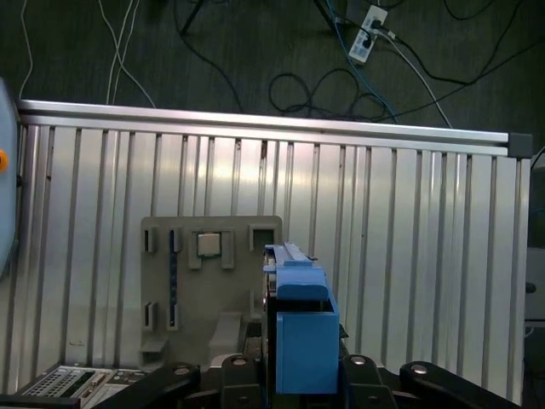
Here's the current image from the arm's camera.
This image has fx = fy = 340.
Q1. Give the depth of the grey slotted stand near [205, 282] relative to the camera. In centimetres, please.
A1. 49.5 centimetres

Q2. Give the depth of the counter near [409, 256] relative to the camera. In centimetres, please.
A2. 51.5 centimetres

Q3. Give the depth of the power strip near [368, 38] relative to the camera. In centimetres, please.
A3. 135.1 centimetres

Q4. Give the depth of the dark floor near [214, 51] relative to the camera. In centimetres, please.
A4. 135.2 centimetres

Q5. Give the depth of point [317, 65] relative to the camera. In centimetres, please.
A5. 136.4 centimetres

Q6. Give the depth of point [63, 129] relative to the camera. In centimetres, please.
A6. 50.3 centimetres

